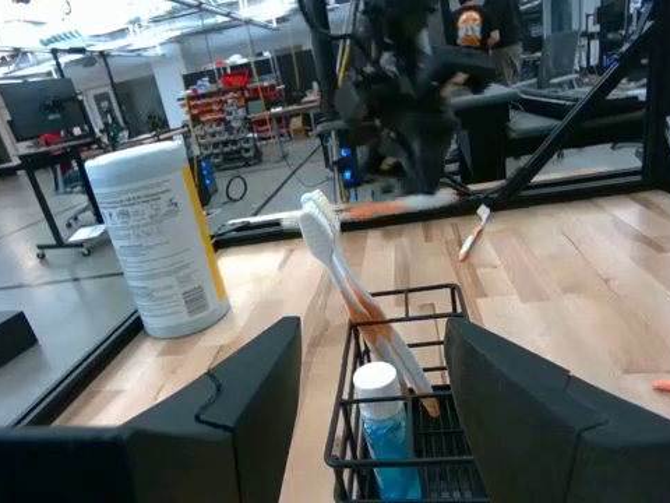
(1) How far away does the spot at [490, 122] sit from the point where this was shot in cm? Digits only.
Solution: 92.1
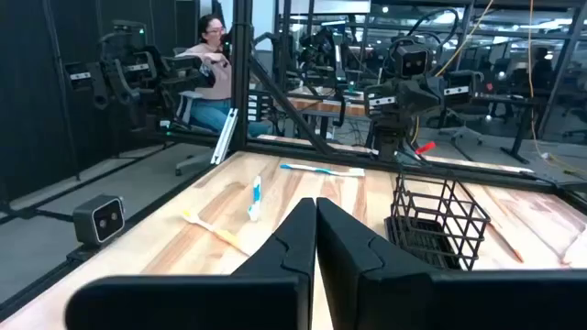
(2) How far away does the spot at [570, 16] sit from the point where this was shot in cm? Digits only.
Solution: 391.7
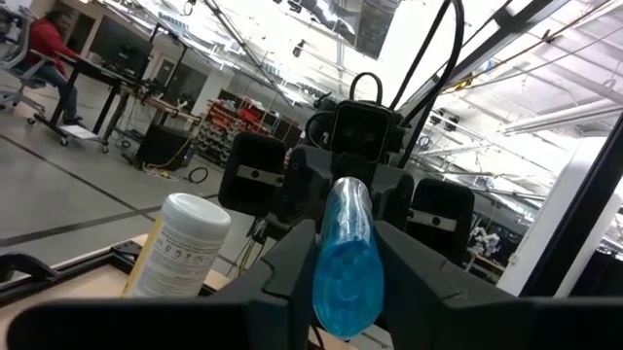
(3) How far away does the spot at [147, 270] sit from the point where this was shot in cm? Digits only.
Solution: 44.2
